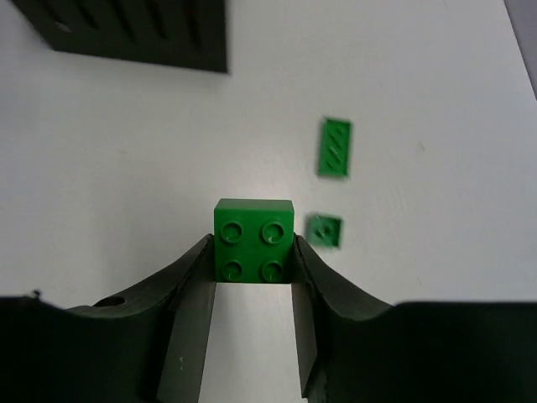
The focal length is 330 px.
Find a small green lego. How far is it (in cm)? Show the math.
Position in the image: (323, 227)
Edges: (307, 229), (340, 233)
Apparent size = √((340 − 307)² + (233 − 229)²) = 33 px
Actual size ≈ 3.3 cm
Depth = focal length × actual size / apparent size = 330 × 3.3 / 33 = 33.0 cm
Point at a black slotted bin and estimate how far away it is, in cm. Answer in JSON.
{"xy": [170, 33], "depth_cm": 29.7}
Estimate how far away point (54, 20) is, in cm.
29.4
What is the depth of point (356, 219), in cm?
35.9
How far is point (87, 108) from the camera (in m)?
0.344
